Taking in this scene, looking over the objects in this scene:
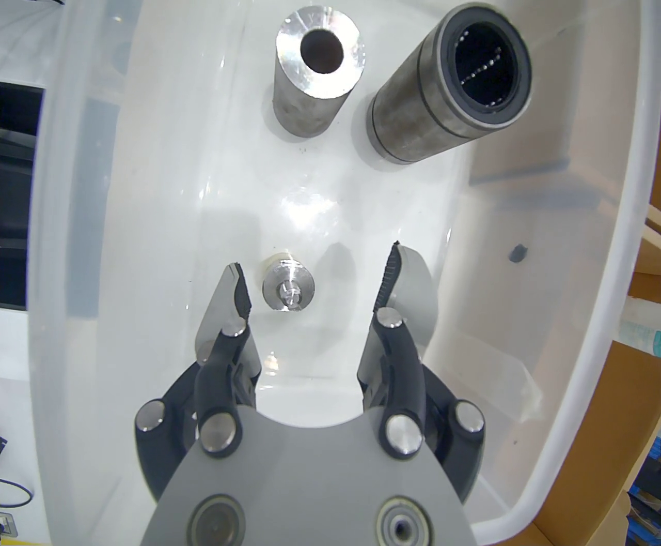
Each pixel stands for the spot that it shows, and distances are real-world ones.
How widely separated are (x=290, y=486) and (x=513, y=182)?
0.580 feet

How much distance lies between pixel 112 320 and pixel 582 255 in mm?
250

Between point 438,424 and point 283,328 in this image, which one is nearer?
point 438,424

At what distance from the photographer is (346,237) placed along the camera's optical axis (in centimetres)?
16.7

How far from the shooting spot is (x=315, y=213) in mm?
160

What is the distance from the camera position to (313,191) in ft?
0.518

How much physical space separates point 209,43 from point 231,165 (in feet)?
0.224

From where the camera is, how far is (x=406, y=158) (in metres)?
0.151

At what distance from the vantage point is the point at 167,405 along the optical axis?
0.069 metres

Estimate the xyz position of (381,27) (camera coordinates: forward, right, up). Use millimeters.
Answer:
(150, 38, 151)

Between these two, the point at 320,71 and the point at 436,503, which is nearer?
the point at 436,503

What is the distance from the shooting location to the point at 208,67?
13.5 centimetres

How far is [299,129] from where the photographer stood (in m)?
0.140

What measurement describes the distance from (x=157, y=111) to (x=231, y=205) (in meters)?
0.063

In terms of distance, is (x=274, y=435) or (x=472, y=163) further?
(x=472, y=163)

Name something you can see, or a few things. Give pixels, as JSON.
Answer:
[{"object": "stud", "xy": [288, 289]}]

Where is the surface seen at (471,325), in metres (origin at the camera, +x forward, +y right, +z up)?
(0.156, 0.096, -0.041)

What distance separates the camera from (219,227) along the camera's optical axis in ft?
0.493
